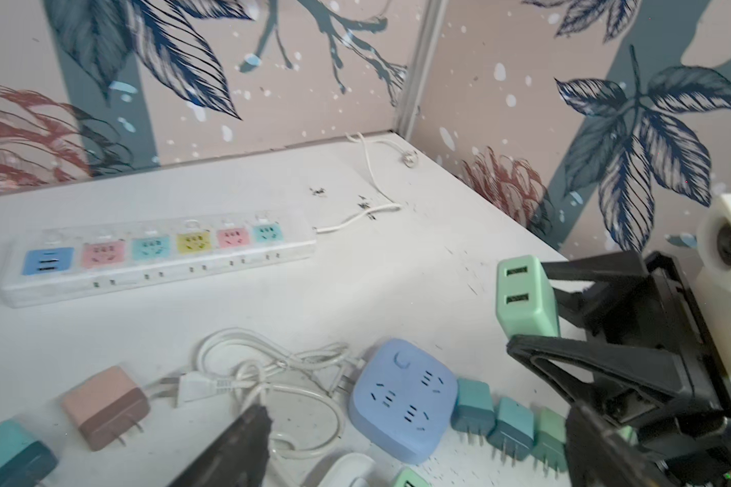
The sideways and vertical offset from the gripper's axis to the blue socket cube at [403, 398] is 10 mm to the left and 218 mm down.
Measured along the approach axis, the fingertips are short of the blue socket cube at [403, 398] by 176 mm.
